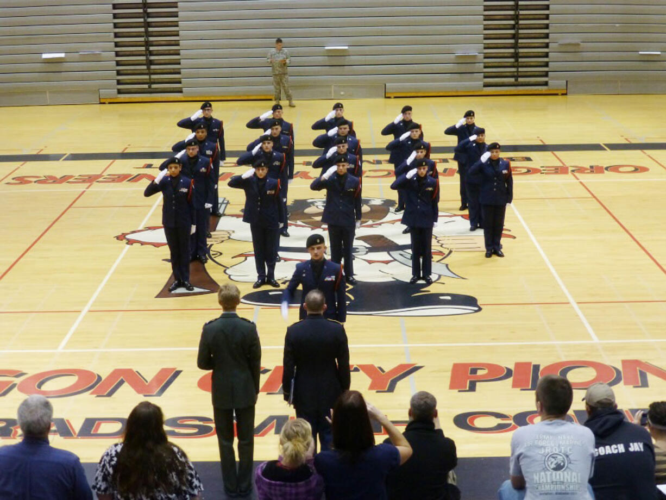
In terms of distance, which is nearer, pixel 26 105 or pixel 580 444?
pixel 580 444

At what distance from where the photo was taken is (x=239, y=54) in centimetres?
2795

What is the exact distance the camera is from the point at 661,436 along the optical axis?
520cm

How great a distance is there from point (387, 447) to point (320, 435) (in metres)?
2.15

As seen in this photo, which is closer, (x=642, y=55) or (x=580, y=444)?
(x=580, y=444)

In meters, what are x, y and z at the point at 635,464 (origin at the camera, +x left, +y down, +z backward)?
(-1.54, 1.09, -4.88)

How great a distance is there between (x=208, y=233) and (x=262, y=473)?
9853 millimetres

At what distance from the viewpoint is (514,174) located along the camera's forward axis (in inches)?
704

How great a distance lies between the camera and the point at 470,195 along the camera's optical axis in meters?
14.3

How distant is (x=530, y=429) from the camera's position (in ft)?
15.7

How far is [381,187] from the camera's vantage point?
17.2 m

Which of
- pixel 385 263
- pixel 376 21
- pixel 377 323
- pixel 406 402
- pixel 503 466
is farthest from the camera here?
pixel 376 21

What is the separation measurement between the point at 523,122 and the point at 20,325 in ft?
50.8

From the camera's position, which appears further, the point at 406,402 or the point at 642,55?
the point at 642,55

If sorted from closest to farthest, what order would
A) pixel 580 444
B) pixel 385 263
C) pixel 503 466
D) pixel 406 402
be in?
1. pixel 580 444
2. pixel 503 466
3. pixel 406 402
4. pixel 385 263

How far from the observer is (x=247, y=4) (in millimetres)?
27609

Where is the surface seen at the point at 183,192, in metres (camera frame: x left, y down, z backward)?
(1.80, -0.69, -11.60)

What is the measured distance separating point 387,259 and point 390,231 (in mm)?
1387

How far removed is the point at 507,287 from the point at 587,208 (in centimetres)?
417

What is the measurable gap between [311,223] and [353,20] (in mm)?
14215

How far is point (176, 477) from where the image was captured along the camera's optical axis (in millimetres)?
4531

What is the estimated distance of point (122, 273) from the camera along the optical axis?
41.1 ft

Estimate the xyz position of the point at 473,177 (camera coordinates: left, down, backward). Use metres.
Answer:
(-2.01, -1.03, -13.75)
